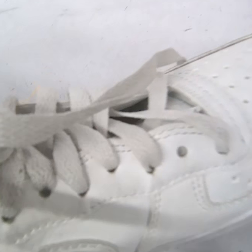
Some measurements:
The additional distance from the camera to point [131, 48], beyond point [145, 183], is 6.6 inches.
Point [80, 46] has a depth from the camera of 11.2 inches.
The distance from the camera to point [102, 181] comes out to 3.9 inches.
The estimated depth of point [69, 154] from the camera is 3.9 inches.
The distance between the lens and point [63, 66] is 10.8 inches.
The camera is separated from point [93, 10] by 12.2 inches.
The Euclidean distance from point [80, 46] to point [145, 183] measures 8.6 inches.
